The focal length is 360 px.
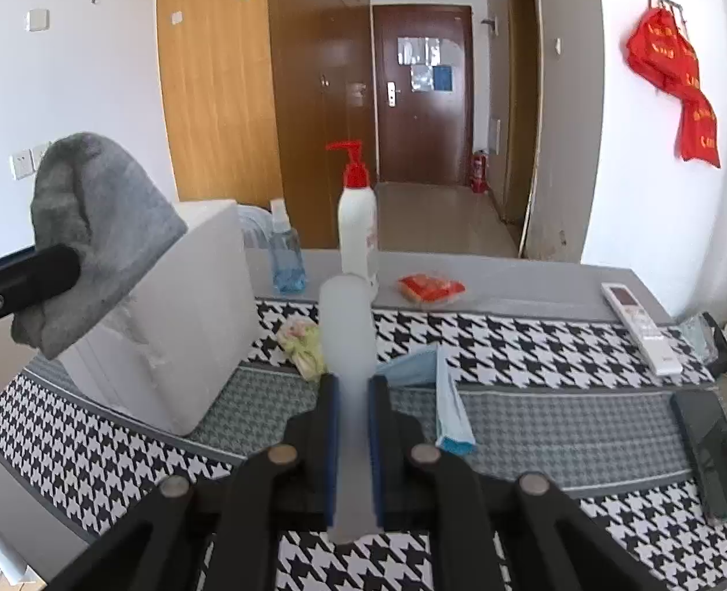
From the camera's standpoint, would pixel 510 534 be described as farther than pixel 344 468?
No

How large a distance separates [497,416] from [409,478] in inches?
9.70

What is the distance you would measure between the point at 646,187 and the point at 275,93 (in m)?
1.533

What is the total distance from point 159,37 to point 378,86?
2.634 meters

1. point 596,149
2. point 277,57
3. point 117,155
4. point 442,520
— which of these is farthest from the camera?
point 277,57

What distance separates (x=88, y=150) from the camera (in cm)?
10.0

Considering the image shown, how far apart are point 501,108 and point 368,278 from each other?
2.950m

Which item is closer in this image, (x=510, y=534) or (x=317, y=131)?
(x=510, y=534)

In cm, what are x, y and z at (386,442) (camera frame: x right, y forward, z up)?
(0.6, 8.6, -3.8)

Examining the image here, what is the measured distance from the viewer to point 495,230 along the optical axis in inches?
102.59

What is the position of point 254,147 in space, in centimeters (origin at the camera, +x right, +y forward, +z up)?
(-46.1, 136.8, 62.9)

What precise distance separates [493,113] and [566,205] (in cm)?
208.1

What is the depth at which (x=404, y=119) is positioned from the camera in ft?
11.246

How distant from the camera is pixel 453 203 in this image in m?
3.180

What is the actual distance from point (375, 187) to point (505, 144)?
5.076 feet

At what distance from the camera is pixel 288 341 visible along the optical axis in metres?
0.354

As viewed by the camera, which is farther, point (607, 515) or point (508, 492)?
point (607, 515)

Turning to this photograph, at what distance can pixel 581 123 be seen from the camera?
3.719 ft

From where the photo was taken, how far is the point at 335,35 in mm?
1880

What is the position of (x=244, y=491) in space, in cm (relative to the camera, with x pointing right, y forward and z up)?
(-2.5, 6.4, -4.2)

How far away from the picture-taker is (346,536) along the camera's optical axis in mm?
103

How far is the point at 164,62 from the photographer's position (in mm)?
1178

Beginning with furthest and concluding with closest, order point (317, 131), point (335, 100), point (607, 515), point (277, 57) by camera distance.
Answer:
1. point (335, 100)
2. point (317, 131)
3. point (277, 57)
4. point (607, 515)
